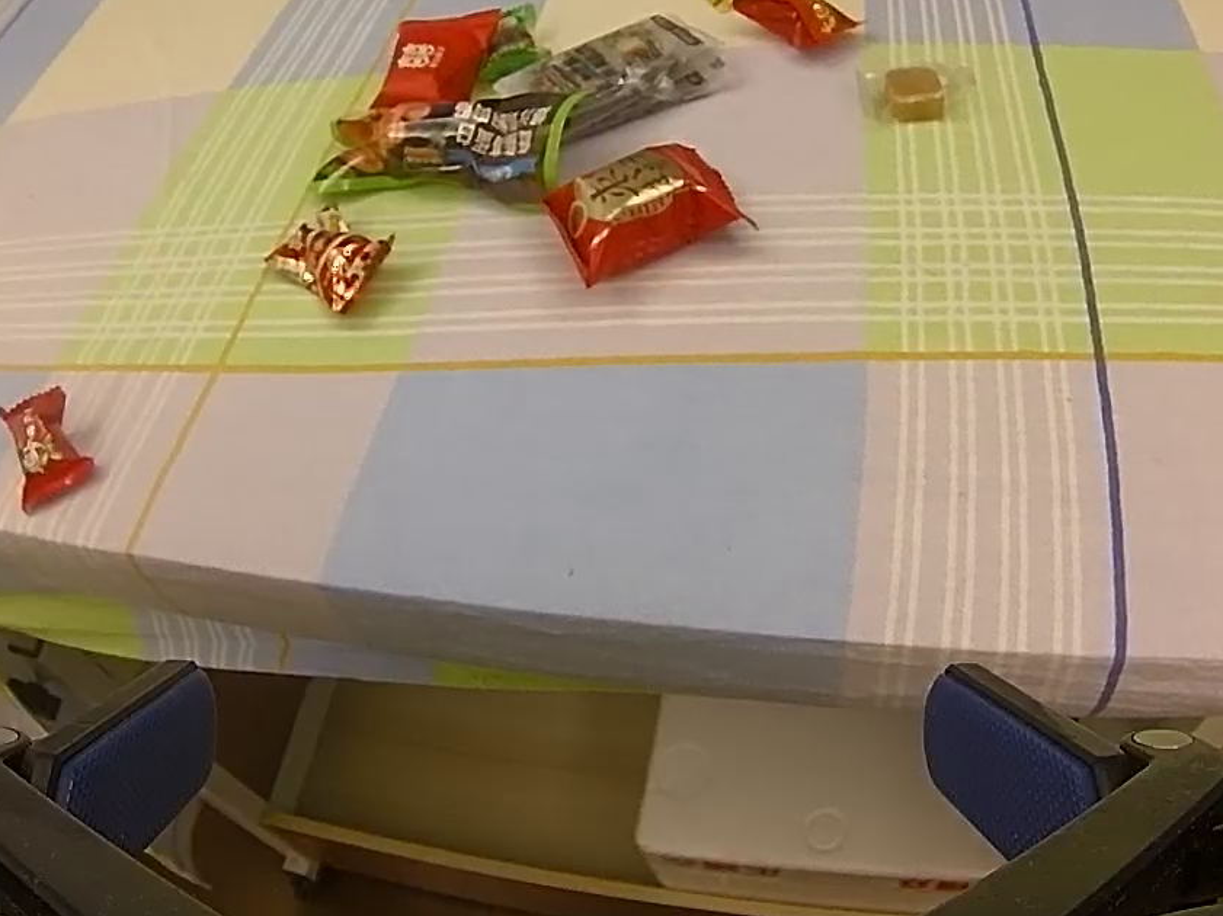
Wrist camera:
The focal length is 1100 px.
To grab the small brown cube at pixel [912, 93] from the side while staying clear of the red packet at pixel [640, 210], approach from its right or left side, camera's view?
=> right
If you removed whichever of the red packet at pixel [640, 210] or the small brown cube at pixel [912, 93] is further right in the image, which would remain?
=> the red packet
